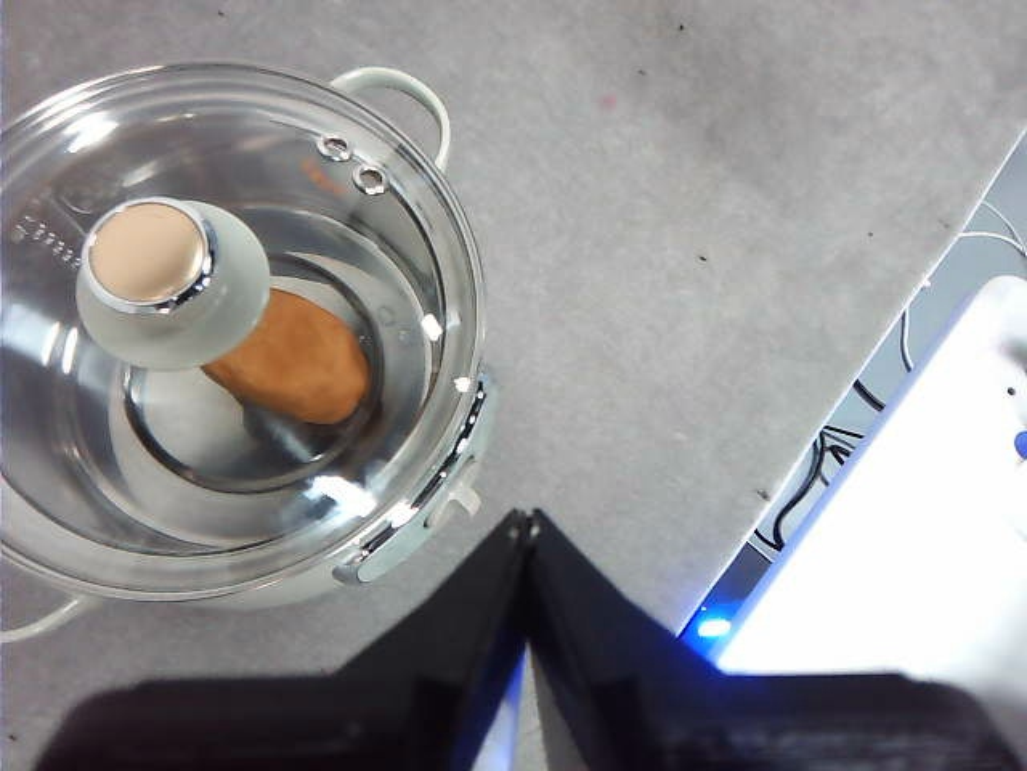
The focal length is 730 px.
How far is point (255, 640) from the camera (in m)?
0.41
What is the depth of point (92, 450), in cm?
35.8
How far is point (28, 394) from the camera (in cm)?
33.6
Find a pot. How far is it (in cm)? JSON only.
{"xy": [421, 521], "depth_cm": 33.4}
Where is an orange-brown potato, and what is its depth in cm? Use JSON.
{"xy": [297, 362], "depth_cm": 34.7}
